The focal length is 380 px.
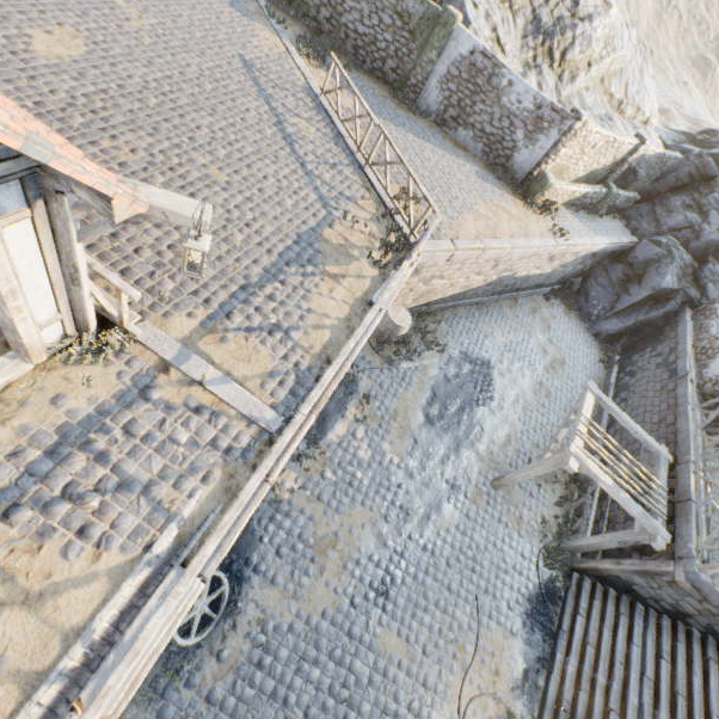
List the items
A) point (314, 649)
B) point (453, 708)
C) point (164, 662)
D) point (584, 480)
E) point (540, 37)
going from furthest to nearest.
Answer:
point (540, 37)
point (584, 480)
point (453, 708)
point (314, 649)
point (164, 662)

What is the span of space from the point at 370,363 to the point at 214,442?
7.04m

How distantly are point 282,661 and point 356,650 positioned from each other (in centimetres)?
158

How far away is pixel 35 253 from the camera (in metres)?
4.15

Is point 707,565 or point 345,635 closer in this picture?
point 345,635

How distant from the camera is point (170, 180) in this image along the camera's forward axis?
317 inches

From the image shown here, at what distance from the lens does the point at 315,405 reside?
6.84m

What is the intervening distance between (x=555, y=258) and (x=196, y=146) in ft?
46.4

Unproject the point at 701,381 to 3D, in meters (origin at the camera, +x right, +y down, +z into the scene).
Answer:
(12.15, 0.78, 13.60)

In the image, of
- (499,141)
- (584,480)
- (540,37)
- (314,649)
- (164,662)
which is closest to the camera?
(164,662)

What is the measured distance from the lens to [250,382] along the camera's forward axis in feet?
21.4

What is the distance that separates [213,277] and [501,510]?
33.6ft

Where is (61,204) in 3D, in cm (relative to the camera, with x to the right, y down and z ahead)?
(-303, -157, 386)

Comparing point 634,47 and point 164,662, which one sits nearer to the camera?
point 164,662

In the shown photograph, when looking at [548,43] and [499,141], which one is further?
[548,43]

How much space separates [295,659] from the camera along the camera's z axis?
759cm

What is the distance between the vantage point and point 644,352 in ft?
57.7

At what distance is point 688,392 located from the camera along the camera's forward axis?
13430mm

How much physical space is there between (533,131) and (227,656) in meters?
18.8

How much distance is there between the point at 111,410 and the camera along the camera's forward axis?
5.41 metres

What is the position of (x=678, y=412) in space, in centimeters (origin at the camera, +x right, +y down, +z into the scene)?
(1085, 180, 1302)

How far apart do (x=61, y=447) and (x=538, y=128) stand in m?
17.7

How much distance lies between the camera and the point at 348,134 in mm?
12274
